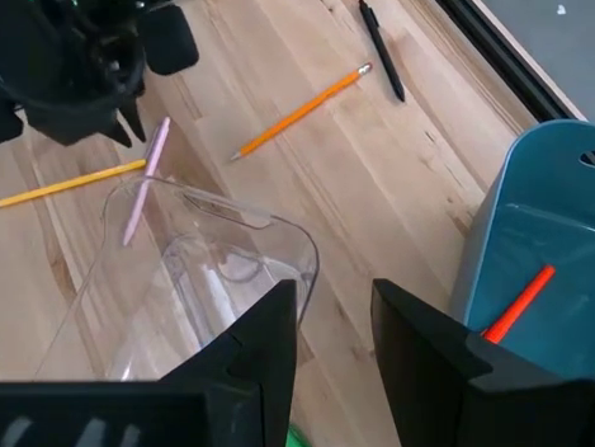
What's the range from the camera to the surface at x=241, y=293? A rough figure will do.
Answer: 39 cm.
what depth is the surface at x=322, y=314 at
A rough figure will do.
Answer: 38 cm.
What's the distance to the surface at x=310, y=292 from the camera position? A rough figure will do.
Answer: 39 cm.
Which one's further back, the surface at x=93, y=47 or the surface at x=483, y=178?
Answer: The surface at x=483, y=178.
Distance from camera to the surface at x=385, y=236: does it exceed 20 cm?
Answer: Yes.
depth from camera for the surface at x=213, y=236
A rough figure will do.
Answer: 41 cm.
The surface at x=93, y=47 is how far from the surface at x=385, y=236? A rough figure will do.
Answer: 29 cm.
